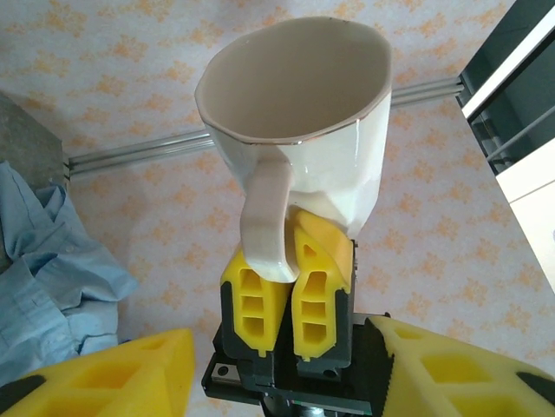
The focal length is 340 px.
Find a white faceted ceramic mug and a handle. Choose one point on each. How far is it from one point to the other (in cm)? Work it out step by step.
White faceted ceramic mug: pixel (293, 99), depth ≈ 18.5 cm
Handle: pixel (270, 182), depth ≈ 12.3 cm
Offset across the image ≈ 5.1 cm
Depth offset = 18.5 - 12.3 = 6.2 cm
Straight-line distance = √(offset across the image² + depth offset²) = √(5.1² + 6.2²) = 8.0 cm
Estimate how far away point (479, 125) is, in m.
2.554
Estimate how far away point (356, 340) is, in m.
0.181
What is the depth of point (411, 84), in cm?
82.9
